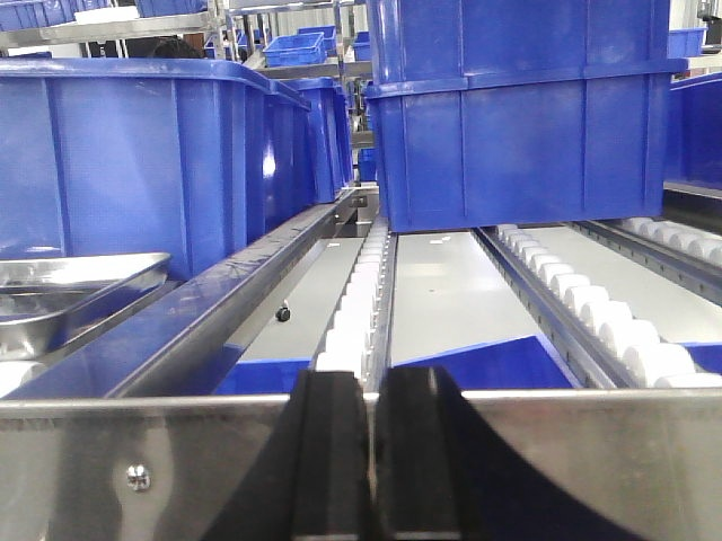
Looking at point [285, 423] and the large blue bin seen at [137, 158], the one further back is the large blue bin seen at [137, 158].
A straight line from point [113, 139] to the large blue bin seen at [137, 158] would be 0.9 inches long.
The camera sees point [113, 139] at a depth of 17.4 inches.
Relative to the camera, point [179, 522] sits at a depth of 6.4 inches.
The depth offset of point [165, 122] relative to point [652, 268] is -5.0 inches.
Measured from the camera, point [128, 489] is 6.3 inches away.
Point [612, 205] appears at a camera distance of 26.1 inches.
